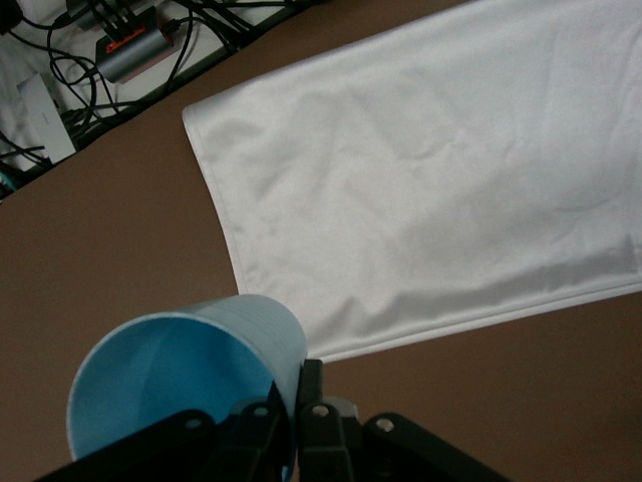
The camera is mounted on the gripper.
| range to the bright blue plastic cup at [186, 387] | 17.6 cm |
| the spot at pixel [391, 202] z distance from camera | 44.7 cm |
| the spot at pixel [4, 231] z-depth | 52.3 cm |
